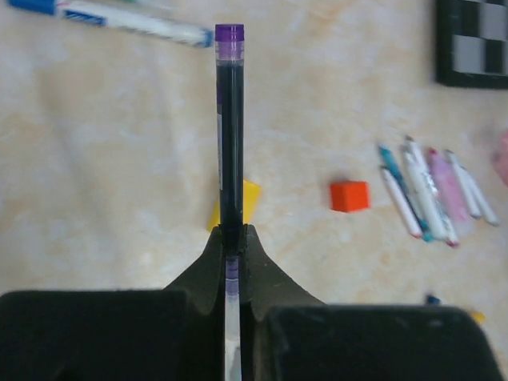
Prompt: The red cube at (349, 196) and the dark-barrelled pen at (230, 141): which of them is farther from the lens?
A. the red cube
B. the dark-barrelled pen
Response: A.

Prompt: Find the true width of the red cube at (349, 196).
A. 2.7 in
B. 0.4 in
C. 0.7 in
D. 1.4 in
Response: D.

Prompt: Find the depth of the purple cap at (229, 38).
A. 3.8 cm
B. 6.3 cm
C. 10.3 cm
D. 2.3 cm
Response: C.

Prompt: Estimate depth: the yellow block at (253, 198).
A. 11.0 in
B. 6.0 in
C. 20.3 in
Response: A.

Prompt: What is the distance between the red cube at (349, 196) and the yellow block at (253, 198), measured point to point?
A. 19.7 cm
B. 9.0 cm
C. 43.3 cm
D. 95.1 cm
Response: B.

